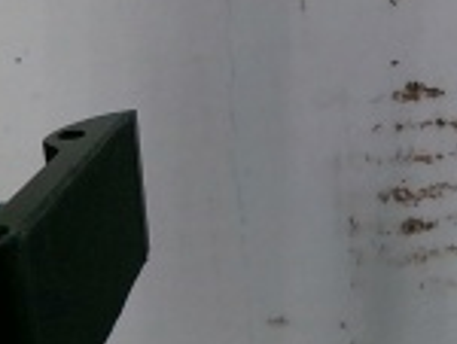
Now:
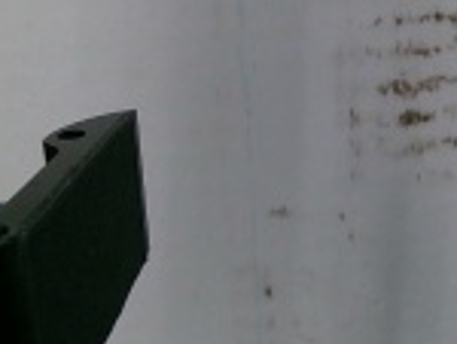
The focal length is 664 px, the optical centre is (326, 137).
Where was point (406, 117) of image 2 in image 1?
[408, 224]
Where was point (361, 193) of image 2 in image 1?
[362, 301]
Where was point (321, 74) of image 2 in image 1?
[318, 181]
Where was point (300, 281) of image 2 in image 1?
out of view
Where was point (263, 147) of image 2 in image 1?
[259, 255]
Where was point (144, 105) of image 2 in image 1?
hidden
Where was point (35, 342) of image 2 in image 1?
on the gripper
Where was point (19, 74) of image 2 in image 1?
out of view
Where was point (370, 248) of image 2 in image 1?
out of view
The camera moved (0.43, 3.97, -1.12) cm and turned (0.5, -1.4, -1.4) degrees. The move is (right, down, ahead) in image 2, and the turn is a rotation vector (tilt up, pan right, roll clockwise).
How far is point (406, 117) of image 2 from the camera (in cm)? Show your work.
Same point in image 1: (408, 224)
Lens distortion: small
With the camera's turn undone = (408, 224) rotated by (-0.5, 1.4, 1.4) degrees = (422, 232)
Shift in y = 232 - 117 = 115 px
Pixels from centre = 232 - 137 = 95 px
Depth = (focal length × move down - pixels from centre × move ahead) / shift = (664 × 3.97 - 95 × (-1.12)) / 115 = (2636.08 - (-106.4)) / 115 = 2742.48 / 115 = 23.8 cm
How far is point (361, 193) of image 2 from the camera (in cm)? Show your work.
Same point in image 1: (362, 301)
Lens distortion: small
With the camera's turn undone = (362, 301) rotated by (-0.5, 1.4, 1.4) degrees = (374, 308)
Shift in y = 308 - 193 = 115 px
Pixels from centre = 308 - 137 = 171 px
Depth = (focal length × move down - pixels from centre × move ahead) / shift = (664 × 3.97 - 171 × (-1.12)) / 115 = (2636.08 - (-191.52)) / 115 = 2827.6 / 115 = 24.6 cm
